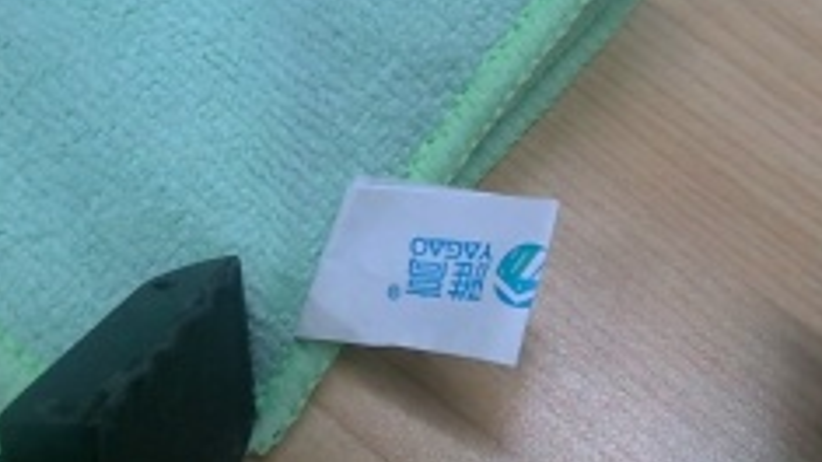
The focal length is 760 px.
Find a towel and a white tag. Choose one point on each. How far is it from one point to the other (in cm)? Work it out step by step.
Towel: pixel (152, 33), depth ≈ 10.4 cm
White tag: pixel (435, 250), depth ≈ 8.9 cm
Offset in the image plane ≈ 5.0 cm
Depth offset = 10.4 - 8.9 = 1.5 cm
Straight-line distance = √(offset in the image plane² + depth offset²) = √(5.0² + 1.5²) = 5.2 cm
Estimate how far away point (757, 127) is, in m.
0.122
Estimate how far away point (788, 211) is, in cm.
11.5
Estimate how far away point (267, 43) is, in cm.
10.1
